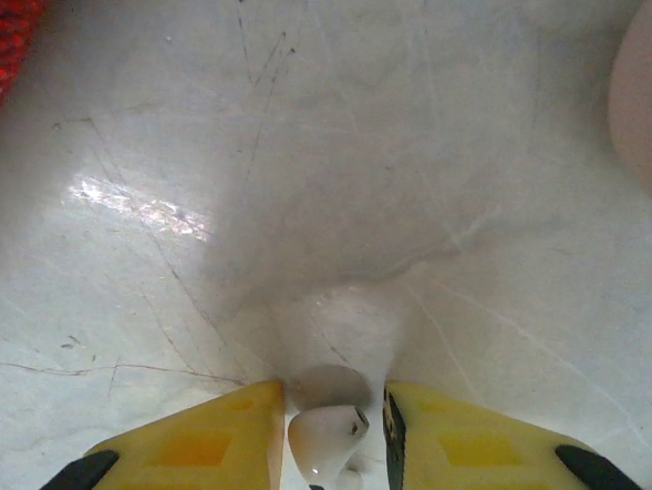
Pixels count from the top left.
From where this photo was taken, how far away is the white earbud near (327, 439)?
8.5 cm
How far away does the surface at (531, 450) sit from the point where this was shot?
6.2 cm
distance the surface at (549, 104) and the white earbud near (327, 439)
7.0 cm
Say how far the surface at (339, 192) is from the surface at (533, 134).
2.9 cm
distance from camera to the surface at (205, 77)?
6.1 cm
